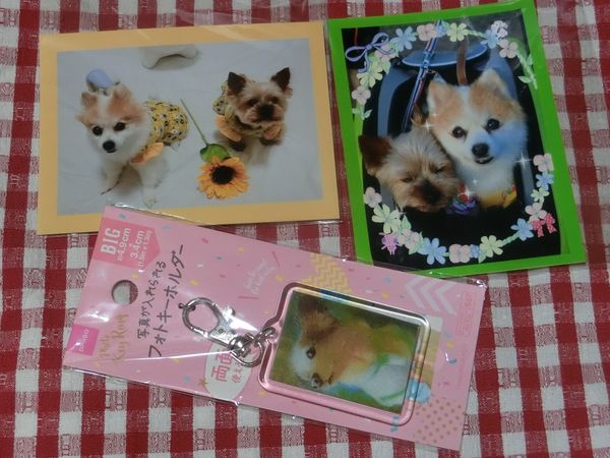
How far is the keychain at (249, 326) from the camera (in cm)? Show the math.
Opposite edges: (84, 284), (472, 369)
True span ≈ 14.9 cm
Span in pixels = √((472 - 84)² + (369 - 284)²) = 397 px
Focal length ≈ 1060 px
Depth = focal length × true span / span in pixels = 1060 × 14.9 / 397 = 39.8 cm
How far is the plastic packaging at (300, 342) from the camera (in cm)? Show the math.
Opposite edges: (84, 284), (473, 369)
True span ≈ 14.9 cm
Span in pixels = √((473 - 84)² + (369 - 284)²) = 398 px
Depth = focal length × true span / span in pixels = 1060 × 14.9 / 398 = 39.7 cm
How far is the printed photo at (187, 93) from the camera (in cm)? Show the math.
Opposite edges: (40, 134), (331, 119)
True span ≈ 11.7 cm
Span in pixels = √((331 - 40)² + (134 - 119)²) = 291 px
Depth = focal length × true span / span in pixels = 1060 × 11.7 / 291 = 42.6 cm
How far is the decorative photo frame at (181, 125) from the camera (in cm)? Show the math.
Opposite edges: (39, 134), (330, 119)
True span ≈ 11.7 cm
Span in pixels = √((330 - 39)² + (134 - 119)²) = 291 px
Depth = focal length × true span / span in pixels = 1060 × 11.7 / 291 = 42.6 cm
